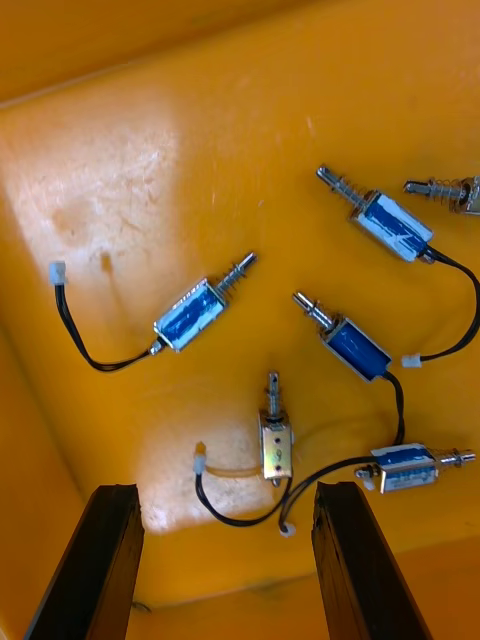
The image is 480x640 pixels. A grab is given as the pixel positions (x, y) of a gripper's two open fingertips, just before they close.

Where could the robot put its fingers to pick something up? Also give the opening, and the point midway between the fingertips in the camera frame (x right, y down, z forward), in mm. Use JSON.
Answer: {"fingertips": [[181, 262], [239, 326]], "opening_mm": 38, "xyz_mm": [-8, -7, 173]}

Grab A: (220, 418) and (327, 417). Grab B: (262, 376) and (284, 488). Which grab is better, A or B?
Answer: A

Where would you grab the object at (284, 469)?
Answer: [[237, 419], [311, 417]]

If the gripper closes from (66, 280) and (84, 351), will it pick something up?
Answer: No

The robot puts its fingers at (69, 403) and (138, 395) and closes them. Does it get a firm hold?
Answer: No

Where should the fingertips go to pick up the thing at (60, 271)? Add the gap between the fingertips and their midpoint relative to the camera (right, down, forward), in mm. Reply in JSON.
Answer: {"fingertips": [[48, 323], [103, 310]], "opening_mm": 26, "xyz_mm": [-70, 3, 176]}

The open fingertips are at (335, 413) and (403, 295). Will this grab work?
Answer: Yes

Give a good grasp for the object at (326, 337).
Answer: [[329, 383], [398, 329]]

